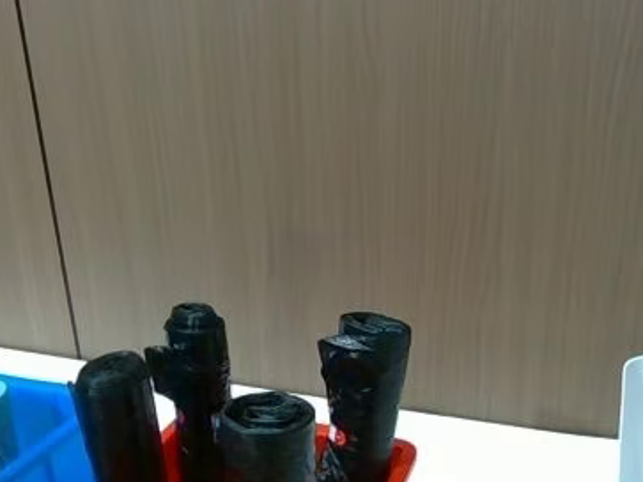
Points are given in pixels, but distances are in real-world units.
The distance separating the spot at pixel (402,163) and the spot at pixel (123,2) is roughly 285mm.
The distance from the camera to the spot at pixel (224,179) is 651mm.
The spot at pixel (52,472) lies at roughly 486mm from the camera.
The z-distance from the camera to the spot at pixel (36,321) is 780mm.
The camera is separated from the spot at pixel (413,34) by 556mm.
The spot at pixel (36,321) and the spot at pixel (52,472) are 328mm apart.
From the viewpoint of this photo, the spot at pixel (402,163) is 587mm away.
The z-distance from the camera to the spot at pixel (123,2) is 638mm.
